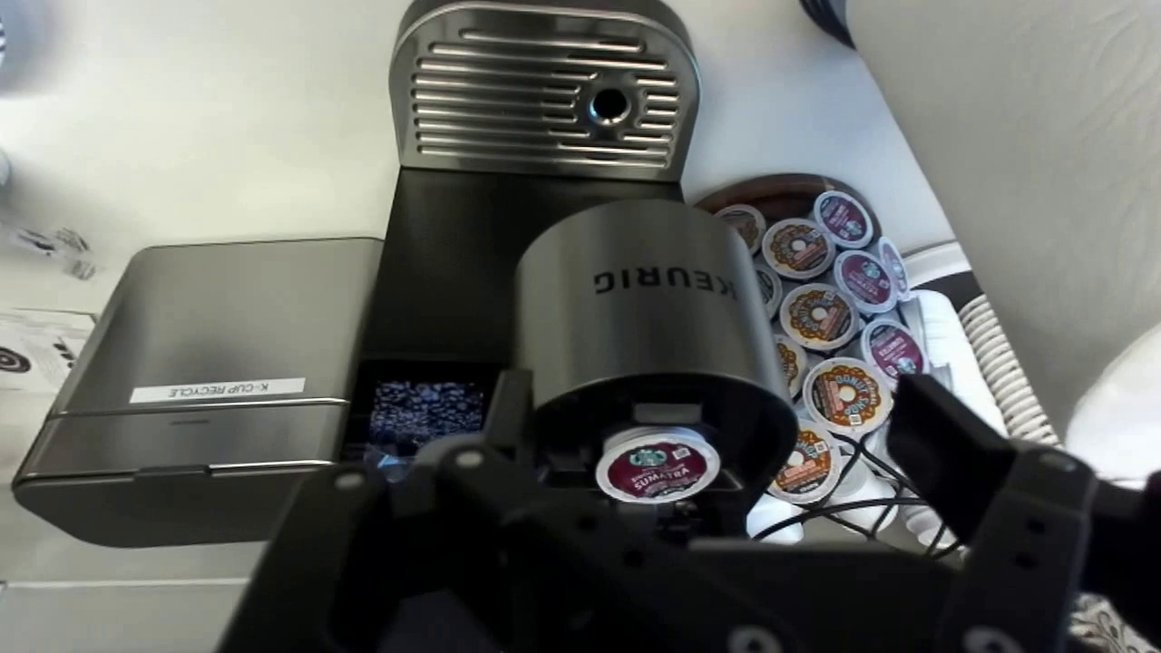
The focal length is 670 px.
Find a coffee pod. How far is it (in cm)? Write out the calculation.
Pixel: (840, 214)
Opposite edges: (822, 194), (866, 245)
Size in the image = sqrt((866 - 822)^2 + (245 - 194)^2) = 67 px
Real size: about 5.2 cm
Distance = focal length * real size / size in the image = 670 * 5.2 / 67 = 52.0 cm
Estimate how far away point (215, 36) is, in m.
0.426
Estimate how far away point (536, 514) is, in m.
0.092
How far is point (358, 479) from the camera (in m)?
0.106
